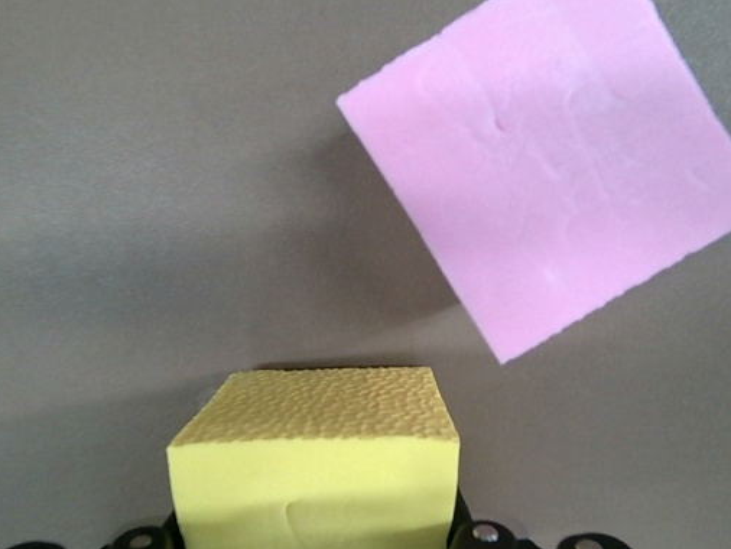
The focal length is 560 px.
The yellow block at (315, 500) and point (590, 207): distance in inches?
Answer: Around 3.1 inches.
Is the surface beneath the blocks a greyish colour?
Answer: Yes, the surface beneath the blocks is greyish.
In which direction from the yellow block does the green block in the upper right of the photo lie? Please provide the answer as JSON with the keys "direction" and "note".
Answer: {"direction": "up and to the right", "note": "The block in the upper right is pink, not green."}
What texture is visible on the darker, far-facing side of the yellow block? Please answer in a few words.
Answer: A bumpy, pebbled texture
